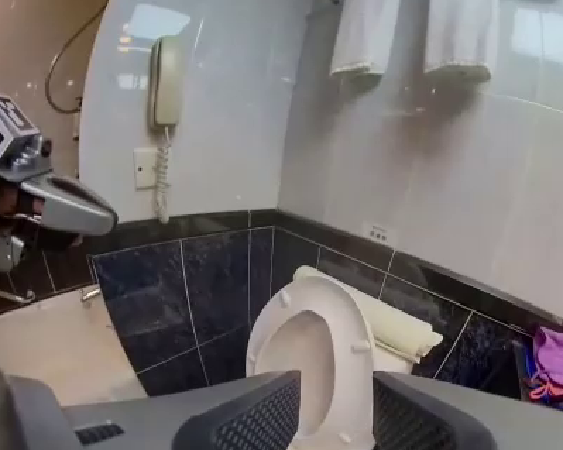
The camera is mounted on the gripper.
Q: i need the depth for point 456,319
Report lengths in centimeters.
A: 34.6 centimeters
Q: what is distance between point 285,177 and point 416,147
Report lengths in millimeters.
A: 441 millimeters
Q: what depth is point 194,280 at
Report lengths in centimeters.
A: 65.7 centimeters
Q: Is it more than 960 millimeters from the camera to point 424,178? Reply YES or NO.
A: NO
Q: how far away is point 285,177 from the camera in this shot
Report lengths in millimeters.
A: 755 millimeters
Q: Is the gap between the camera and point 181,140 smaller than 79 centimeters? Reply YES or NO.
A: YES
